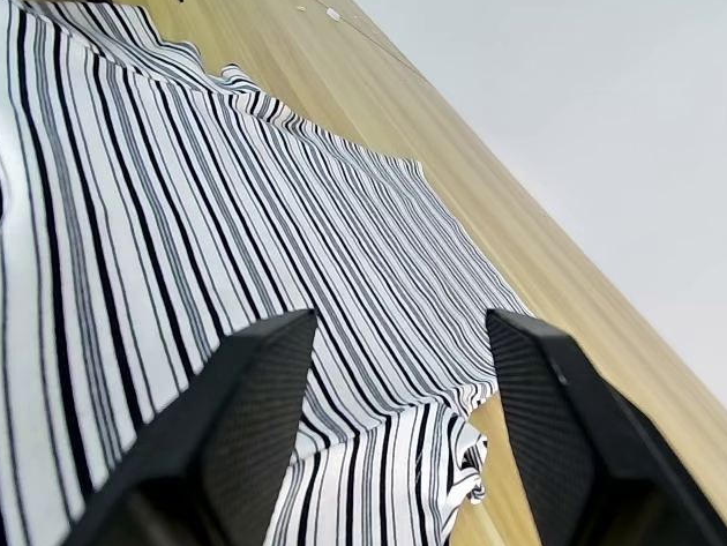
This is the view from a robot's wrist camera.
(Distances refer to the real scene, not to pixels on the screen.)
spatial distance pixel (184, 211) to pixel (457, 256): 29cm
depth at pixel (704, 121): 52cm
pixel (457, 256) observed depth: 41cm
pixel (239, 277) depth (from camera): 21cm
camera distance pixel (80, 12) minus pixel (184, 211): 6cm
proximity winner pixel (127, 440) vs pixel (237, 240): pixel (127, 440)
